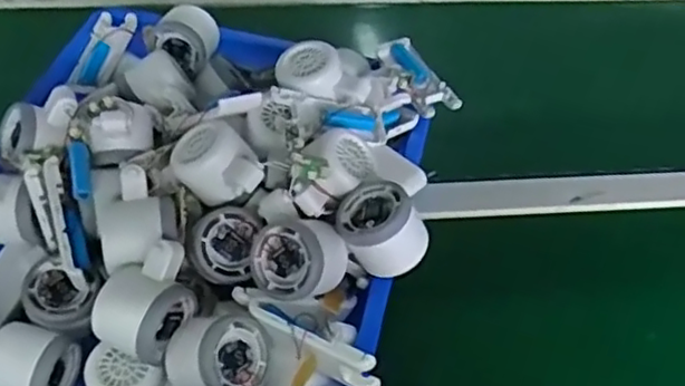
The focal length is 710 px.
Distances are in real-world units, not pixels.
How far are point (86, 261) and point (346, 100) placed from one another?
9.74 inches

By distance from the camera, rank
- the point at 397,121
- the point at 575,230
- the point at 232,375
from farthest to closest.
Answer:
the point at 575,230 → the point at 397,121 → the point at 232,375

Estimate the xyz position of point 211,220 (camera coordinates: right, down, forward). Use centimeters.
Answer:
(-10.0, 2.1, 54.1)

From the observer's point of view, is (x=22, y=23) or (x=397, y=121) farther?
(x=22, y=23)

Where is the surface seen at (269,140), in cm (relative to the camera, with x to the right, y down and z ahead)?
(-6.0, -4.4, 58.5)

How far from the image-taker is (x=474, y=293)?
845mm

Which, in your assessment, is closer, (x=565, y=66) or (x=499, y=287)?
(x=499, y=287)

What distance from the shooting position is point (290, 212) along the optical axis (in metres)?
0.54

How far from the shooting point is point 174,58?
68.4 cm

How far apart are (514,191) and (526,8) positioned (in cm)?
33.5

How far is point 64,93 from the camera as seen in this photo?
59.2 centimetres

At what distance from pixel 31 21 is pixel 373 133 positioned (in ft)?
1.77

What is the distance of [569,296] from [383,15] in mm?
408

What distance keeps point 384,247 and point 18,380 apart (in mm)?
288

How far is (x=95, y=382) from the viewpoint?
51.5cm

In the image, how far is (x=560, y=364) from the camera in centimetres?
76.6

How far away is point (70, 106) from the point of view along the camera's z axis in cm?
58.8

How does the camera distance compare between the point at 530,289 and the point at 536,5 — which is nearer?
the point at 530,289

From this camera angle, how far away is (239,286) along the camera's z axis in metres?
0.53

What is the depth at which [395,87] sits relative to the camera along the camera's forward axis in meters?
0.65

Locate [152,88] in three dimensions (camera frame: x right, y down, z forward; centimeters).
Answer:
(-17.2, -9.5, 64.5)

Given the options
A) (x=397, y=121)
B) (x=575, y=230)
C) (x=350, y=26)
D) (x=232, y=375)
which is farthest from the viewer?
(x=350, y=26)

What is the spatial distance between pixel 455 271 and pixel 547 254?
0.371 feet
